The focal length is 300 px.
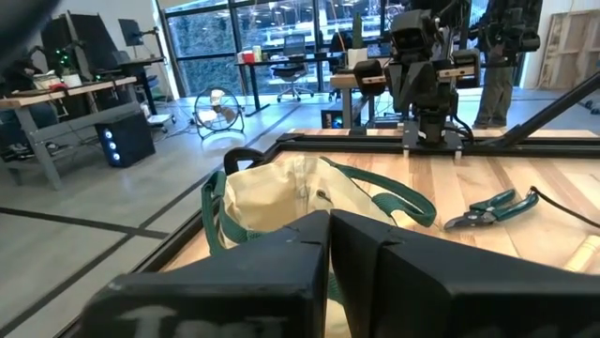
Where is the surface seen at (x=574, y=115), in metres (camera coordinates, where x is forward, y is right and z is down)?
(3.217, 2.923, -0.611)

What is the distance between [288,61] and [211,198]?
3.92 m

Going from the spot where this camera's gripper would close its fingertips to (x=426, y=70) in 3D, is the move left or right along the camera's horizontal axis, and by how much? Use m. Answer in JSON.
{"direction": "right", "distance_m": 0.168}

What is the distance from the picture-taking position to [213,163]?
3.23 metres

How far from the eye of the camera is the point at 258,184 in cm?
34.7

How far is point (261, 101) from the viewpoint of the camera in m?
5.04

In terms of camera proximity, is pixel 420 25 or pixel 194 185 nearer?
pixel 420 25

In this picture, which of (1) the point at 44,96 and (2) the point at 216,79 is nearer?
(1) the point at 44,96

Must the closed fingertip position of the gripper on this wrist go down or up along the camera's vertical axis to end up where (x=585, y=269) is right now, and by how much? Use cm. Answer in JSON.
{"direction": "down", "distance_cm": 9.0}

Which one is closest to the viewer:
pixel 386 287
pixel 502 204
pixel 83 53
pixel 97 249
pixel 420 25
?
pixel 386 287

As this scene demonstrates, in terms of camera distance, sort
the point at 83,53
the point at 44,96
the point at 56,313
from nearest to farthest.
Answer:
1. the point at 56,313
2. the point at 44,96
3. the point at 83,53

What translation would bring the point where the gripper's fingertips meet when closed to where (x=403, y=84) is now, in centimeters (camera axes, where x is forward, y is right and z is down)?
(33.5, 14.0, -14.7)

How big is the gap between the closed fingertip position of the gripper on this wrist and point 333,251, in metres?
0.03

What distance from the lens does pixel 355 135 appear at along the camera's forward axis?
80.5 cm

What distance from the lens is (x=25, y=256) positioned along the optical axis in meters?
2.01

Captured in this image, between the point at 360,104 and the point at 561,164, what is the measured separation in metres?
1.92

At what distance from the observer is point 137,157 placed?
11.717ft

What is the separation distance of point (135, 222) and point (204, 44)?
3.72 metres

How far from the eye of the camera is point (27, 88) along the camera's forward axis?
2936 mm

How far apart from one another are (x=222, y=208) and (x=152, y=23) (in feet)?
18.97

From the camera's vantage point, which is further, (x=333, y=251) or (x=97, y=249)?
(x=97, y=249)

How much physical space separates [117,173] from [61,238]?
4.005ft

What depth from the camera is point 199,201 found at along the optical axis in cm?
250.9

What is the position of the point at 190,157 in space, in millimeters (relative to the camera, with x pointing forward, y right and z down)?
(3491, -1278, -170)

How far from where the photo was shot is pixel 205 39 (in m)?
4.98

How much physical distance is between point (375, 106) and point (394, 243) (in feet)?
9.05

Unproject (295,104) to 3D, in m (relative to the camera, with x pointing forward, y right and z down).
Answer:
(4.802, -0.094, -1.063)
